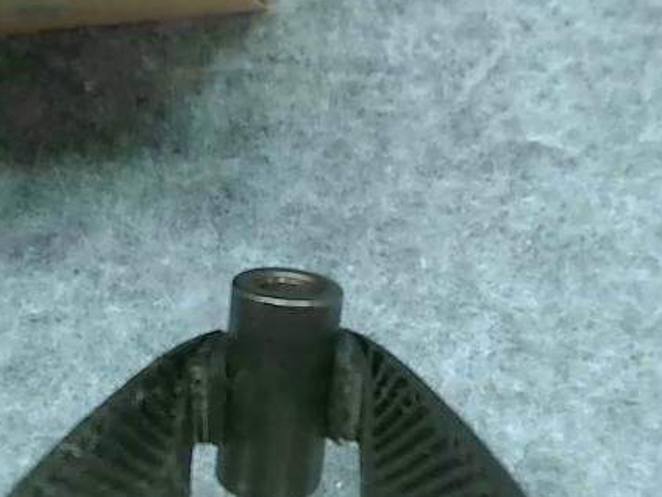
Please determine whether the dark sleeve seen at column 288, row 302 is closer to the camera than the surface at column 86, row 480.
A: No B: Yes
A
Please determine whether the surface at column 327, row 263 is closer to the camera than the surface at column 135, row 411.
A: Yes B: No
B
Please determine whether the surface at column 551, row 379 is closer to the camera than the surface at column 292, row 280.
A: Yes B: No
B
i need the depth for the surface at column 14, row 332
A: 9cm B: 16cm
B
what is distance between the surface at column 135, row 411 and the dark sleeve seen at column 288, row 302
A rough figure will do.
3cm
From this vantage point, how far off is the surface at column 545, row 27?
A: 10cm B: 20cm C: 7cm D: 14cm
D
